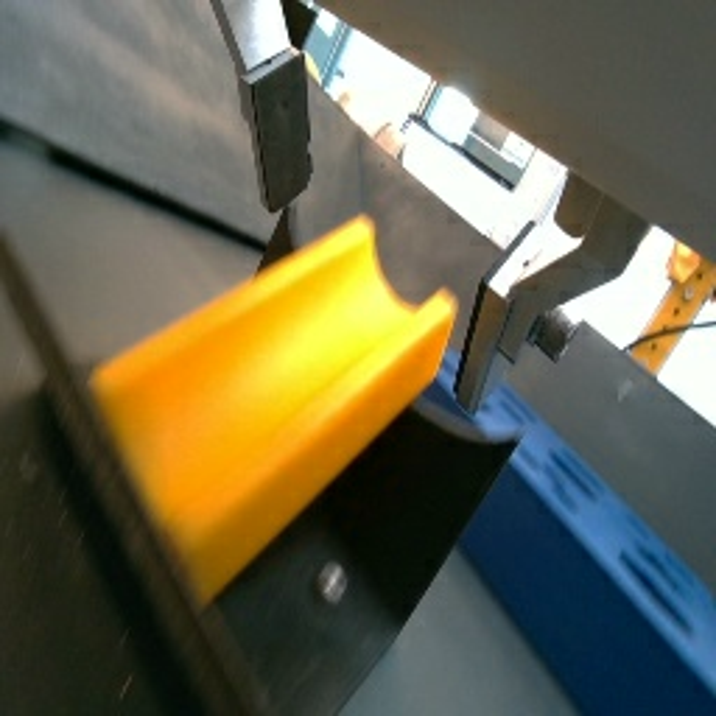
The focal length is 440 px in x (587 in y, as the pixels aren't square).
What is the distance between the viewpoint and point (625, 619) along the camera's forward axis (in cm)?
20.1

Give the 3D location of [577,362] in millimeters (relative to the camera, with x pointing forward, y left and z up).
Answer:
(527, -276, -4)

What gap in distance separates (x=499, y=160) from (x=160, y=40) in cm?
277.4

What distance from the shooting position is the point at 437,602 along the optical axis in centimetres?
19.9

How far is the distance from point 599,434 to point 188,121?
499mm

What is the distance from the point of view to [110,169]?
29.5cm

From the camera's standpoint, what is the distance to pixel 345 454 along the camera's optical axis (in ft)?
0.43

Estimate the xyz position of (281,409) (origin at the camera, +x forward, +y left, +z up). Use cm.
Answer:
(12.7, 2.0, -1.1)

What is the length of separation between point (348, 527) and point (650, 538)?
0.31 meters

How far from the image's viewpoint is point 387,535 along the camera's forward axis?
0.527 ft

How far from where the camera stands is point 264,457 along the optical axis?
0.11m

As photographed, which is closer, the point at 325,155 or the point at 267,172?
the point at 267,172

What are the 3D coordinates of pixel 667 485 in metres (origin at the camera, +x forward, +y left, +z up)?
(0.473, -0.347, -0.105)

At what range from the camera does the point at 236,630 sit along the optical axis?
0.380ft

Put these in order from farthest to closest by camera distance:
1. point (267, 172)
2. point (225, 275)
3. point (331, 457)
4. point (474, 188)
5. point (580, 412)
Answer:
point (474, 188)
point (580, 412)
point (225, 275)
point (267, 172)
point (331, 457)

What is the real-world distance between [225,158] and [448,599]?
33.5 cm

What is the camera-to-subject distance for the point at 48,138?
0.856 feet

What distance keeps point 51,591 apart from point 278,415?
0.06 metres

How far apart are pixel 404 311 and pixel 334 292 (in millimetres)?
27

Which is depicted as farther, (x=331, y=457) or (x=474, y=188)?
(x=474, y=188)

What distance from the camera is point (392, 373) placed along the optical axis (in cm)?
13.4

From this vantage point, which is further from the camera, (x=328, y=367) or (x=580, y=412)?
(x=580, y=412)

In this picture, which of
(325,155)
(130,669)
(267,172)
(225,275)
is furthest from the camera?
(325,155)
